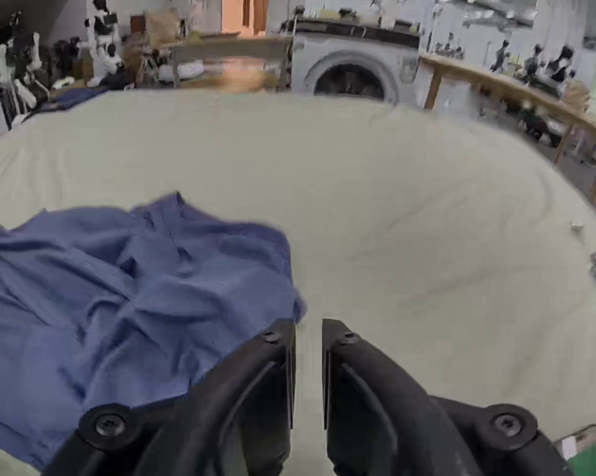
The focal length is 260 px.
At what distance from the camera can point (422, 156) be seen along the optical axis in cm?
44.7

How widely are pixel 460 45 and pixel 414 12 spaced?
4.934 ft

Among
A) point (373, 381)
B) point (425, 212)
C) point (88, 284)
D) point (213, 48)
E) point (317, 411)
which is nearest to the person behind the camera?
point (373, 381)

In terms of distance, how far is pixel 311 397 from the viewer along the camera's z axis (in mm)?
170

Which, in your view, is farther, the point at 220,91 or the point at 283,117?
the point at 220,91

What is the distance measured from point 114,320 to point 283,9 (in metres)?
6.315

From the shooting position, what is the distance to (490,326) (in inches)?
8.00

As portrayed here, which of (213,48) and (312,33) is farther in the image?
(213,48)

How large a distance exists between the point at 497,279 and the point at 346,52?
1113 millimetres

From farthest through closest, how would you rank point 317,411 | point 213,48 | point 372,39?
point 213,48, point 372,39, point 317,411

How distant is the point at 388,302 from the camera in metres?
0.229

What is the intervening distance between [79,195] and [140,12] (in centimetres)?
587.4

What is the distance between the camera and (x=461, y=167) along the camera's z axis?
0.428m

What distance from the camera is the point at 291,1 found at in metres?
4.011

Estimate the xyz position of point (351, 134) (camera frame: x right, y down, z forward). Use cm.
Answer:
(10.9, -20.9, 49.9)

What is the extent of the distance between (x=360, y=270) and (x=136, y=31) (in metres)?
5.666

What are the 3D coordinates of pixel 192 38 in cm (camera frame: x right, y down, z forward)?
(-63.1, -112.5, 113.8)

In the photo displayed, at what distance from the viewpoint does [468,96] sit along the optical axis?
393.9cm

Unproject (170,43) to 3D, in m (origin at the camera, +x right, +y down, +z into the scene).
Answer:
(-0.730, -1.047, 1.071)

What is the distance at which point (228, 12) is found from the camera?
442.9 cm

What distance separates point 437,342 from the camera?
198 millimetres

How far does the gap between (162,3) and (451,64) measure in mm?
6090

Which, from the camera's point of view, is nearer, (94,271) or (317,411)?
(317,411)
